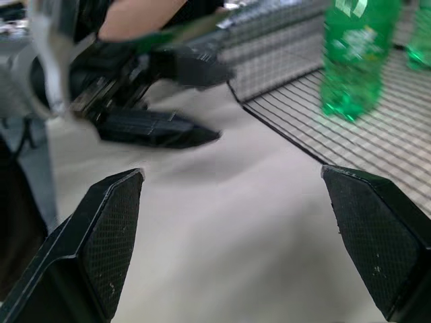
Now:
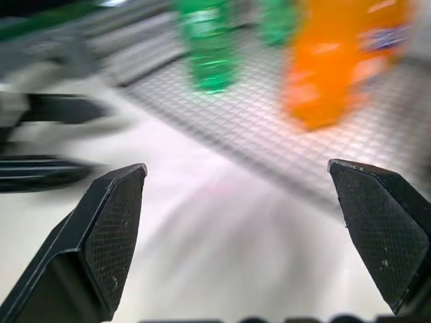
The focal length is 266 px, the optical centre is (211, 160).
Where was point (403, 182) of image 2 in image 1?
on the gripper
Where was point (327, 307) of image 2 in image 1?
out of view
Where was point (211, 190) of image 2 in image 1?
hidden
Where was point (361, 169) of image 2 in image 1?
on the gripper
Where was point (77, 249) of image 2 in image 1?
on the gripper
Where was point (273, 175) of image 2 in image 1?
hidden
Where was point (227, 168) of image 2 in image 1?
hidden
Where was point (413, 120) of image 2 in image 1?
out of view
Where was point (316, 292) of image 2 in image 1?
out of view
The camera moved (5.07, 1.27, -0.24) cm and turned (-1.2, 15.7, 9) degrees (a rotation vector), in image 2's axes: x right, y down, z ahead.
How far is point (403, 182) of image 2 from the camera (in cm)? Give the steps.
Same point in image 1: it moves with the camera, so can't triangulate
Estimated depth ≈ 7.1 cm
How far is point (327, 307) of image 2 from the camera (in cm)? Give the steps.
Same point in image 1: out of view, so can't triangulate
Estimated depth ≈ 14.6 cm
